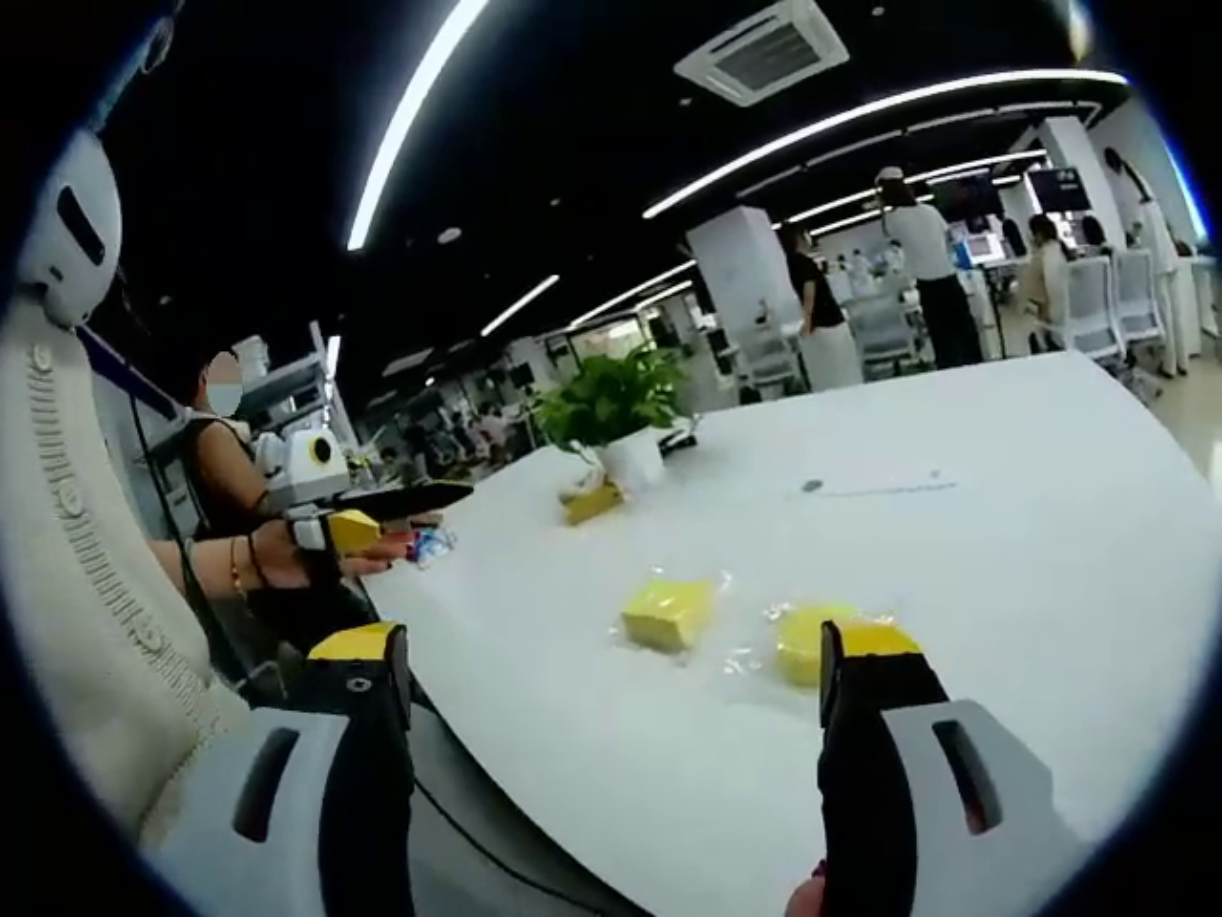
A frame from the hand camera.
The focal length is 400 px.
> To touch the plant, would the camera have to travel farther than the yellow silicone block at [669, 612] is from it?
yes
> Moving at the same steady speed straight from the camera, which could the gripper reach last, the plant or the yellow silicone block at [669, 612]?
the plant
> Which of the yellow silicone block at [669, 612] or the plant has the larger y coordinate if y increases downward in the image?
the yellow silicone block
> Should the robot plan a narrower path for the yellow silicone block at [669, 612] than for the plant?
yes
